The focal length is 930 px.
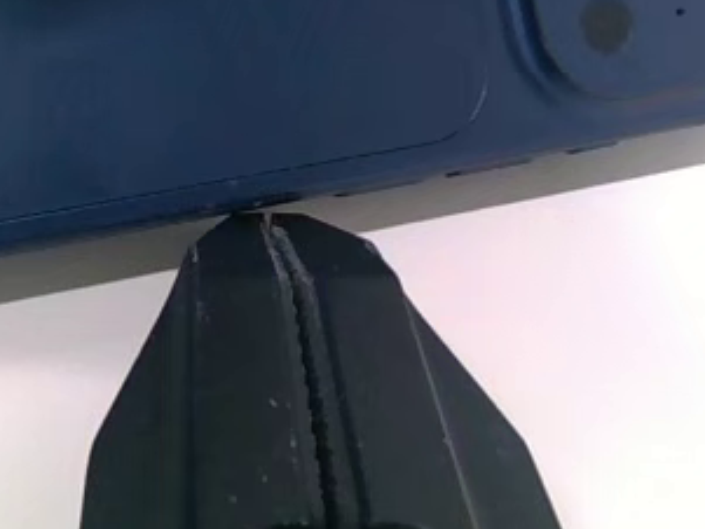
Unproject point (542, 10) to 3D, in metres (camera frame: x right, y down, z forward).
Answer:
(0.021, -0.028, 0.105)

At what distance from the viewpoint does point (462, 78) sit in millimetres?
103

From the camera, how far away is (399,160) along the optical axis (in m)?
0.10

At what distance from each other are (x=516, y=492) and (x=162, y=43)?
53mm

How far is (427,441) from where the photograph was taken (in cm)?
6.6

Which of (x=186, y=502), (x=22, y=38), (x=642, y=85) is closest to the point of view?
(x=186, y=502)

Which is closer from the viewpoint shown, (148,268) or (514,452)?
(514,452)

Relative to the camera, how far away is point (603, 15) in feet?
0.36

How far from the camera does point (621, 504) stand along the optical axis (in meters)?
0.11

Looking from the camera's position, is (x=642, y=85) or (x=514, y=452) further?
(x=642, y=85)

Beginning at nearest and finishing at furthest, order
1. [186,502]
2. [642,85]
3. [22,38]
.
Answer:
[186,502], [22,38], [642,85]

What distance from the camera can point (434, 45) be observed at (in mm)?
101

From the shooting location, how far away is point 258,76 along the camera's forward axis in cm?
9.3

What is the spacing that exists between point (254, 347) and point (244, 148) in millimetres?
29

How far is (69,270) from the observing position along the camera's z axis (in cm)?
9.1

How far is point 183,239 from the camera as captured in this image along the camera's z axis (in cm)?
9.4

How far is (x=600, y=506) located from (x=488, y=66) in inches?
2.02

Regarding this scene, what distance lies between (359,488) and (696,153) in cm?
8.3

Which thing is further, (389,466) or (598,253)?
(598,253)

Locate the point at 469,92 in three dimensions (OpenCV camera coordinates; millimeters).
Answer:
(12, -19, 103)

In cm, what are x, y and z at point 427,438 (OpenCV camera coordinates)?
(0.5, 1.2, 6.6)

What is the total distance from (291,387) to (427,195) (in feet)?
0.15
